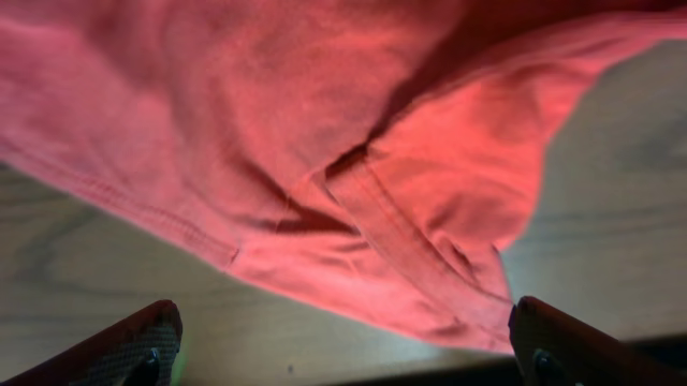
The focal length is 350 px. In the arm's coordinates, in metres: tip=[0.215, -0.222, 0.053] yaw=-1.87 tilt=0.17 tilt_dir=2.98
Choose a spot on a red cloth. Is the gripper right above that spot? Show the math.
Red cloth: at (311, 134)
Going straight down, the gripper lands at: (340, 189)
Error right in the picture ≈ -0.011 m
Error up in the picture ≈ 0.024 m
Picture right, in the arm's axes = (cos(yaw), sin(yaw)) = (cos(-1.87), sin(-1.87)) = (-0.295, -0.956)
Picture up, in the arm's axes = (-sin(yaw), cos(yaw)) = (0.956, -0.295)
Move = error right · picture right + error up · picture up = -0.011 · (-0.295, -0.956) + 0.024 · (0.956, -0.295) = (0.026, 0.003) m
Target = tip + move = (0.215, -0.222) + (0.026, 0.003) = (0.241, -0.219) m
Distance to move = √(0.026² + 0.003²) = 0.026 m
Lined up (within 0.02 m)? 0.026 ≥ 0.02, so no
